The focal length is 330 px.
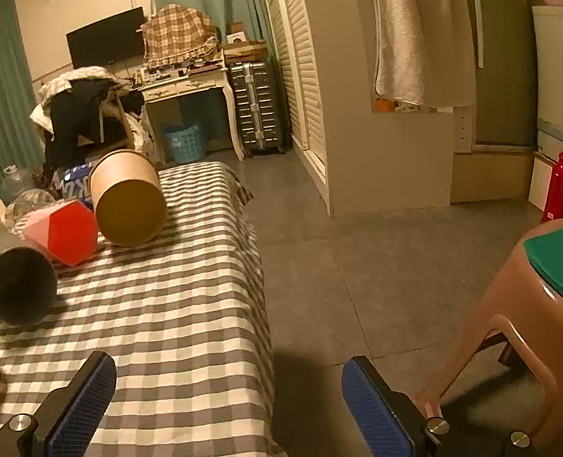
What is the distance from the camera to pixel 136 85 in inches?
86.38

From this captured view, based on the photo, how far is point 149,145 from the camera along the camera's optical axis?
1.933m

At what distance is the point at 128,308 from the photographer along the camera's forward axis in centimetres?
22.0

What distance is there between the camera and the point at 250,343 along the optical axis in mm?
189

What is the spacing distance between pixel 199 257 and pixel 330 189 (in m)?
1.136

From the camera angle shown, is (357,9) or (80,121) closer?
(357,9)

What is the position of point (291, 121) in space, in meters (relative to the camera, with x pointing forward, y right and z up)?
(2.411, 0.092, 0.823)

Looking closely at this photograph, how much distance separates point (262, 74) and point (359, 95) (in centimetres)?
119.6

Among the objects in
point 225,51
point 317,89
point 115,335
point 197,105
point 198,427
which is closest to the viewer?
point 198,427

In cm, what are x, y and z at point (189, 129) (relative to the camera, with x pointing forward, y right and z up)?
(239.6, -68.7, 78.7)

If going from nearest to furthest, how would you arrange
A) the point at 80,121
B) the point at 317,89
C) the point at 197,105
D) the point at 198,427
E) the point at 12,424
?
the point at 12,424 → the point at 198,427 → the point at 317,89 → the point at 80,121 → the point at 197,105

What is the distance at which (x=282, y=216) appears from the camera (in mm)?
1480

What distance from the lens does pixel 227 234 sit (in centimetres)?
30.4

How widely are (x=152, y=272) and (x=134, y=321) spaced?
2.32 inches

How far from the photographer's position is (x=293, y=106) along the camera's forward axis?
211.1 centimetres

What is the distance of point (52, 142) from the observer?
1460 mm

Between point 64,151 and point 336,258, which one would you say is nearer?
point 336,258

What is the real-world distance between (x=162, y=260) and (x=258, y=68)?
7.115ft

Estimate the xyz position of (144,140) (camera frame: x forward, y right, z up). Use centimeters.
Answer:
(182.7, -81.3, 56.0)

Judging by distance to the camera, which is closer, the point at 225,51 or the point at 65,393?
the point at 65,393

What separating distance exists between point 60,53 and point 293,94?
7.093 ft

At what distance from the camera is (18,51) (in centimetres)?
205.9

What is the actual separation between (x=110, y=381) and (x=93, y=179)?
0.940ft
